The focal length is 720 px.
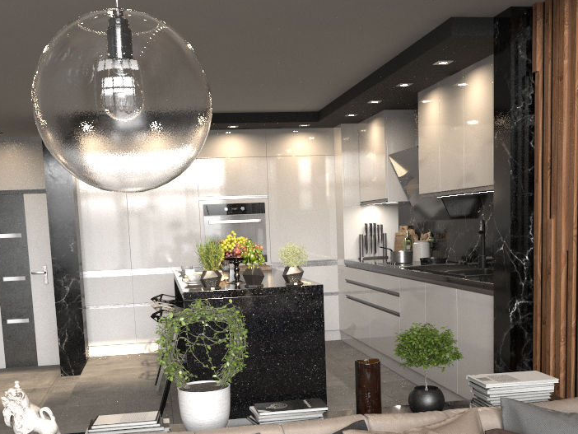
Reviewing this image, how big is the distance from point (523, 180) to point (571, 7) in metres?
0.88

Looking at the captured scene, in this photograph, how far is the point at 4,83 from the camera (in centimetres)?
543

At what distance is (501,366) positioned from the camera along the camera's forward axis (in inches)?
162

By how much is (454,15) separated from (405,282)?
228 centimetres

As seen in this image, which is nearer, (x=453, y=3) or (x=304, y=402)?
(x=304, y=402)

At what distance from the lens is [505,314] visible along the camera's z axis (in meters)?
4.07

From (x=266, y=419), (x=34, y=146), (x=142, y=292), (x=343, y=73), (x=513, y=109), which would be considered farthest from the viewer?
(x=34, y=146)

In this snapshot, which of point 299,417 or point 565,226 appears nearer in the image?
point 299,417

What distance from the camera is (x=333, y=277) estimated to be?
7899 mm

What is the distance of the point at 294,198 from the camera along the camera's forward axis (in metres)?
7.83

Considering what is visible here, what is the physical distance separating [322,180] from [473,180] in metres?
3.06

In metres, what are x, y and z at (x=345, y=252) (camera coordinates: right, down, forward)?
(0.59, 0.38, 7.62)

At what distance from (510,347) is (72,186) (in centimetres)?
466

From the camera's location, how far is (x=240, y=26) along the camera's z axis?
420cm

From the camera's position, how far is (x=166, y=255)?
7576 mm

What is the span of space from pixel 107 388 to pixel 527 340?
3.49 metres

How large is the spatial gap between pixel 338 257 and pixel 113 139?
7.01 metres

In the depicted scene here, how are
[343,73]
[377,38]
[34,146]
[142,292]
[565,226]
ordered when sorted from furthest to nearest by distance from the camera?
[34,146], [142,292], [343,73], [377,38], [565,226]

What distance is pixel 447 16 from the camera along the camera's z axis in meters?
4.17

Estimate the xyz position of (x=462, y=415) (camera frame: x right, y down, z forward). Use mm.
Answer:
(650, 740, 2634)

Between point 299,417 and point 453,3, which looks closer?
point 299,417

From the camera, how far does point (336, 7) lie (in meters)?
3.92

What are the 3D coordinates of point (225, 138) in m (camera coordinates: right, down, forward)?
(-0.67, -0.80, 7.71)
